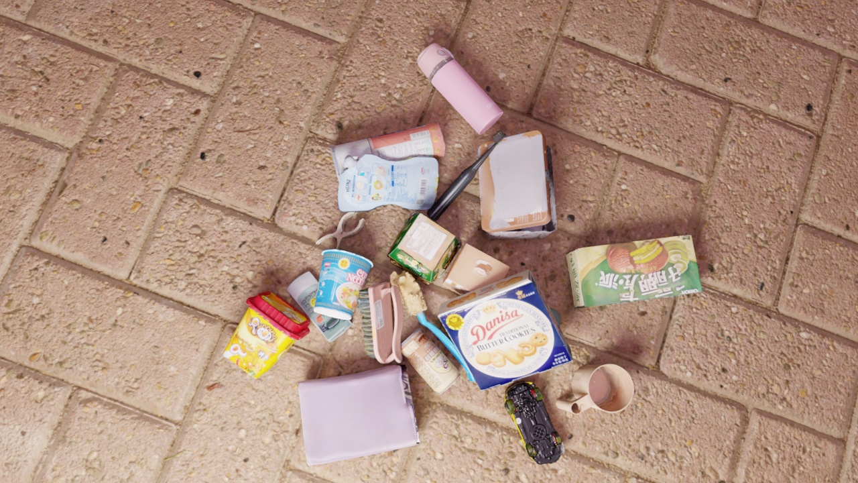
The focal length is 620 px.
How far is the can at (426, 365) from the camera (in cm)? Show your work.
Opposite edges: (407, 337), (451, 386)
Real size across the view ≈ 12.1 cm
Apparent size = √((451 − 407)² + (386 − 337)²) = 66 px
Depth = focal length × real size / apparent size = 620 × 12.1 / 66 = 113.7 cm
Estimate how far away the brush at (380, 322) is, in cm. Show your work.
Opposite edges: (380, 283), (386, 363)
Real size across the view ≈ 14.5 cm
Apparent size = √((386 − 380)² + (363 − 283)²) = 80 px
Depth = focal length × real size / apparent size = 620 × 14.5 / 80 = 112.4 cm
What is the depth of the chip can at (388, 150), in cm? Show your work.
Opposite edges: (332, 159), (444, 139)
Real size across the view ≈ 22.0 cm
Apparent size = √((444 − 332)² + (159 − 139)²) = 114 px
Depth = focal length × real size / apparent size = 620 × 22.0 / 114 = 119.6 cm
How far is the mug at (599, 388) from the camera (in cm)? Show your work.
Opposite edges: (557, 399), (632, 397)
Real size across the view ≈ 13.8 cm
Apparent size = √((632 − 557)² + (399 − 397)²) = 75 px
Depth = focal length × real size / apparent size = 620 × 13.8 / 75 = 114.1 cm
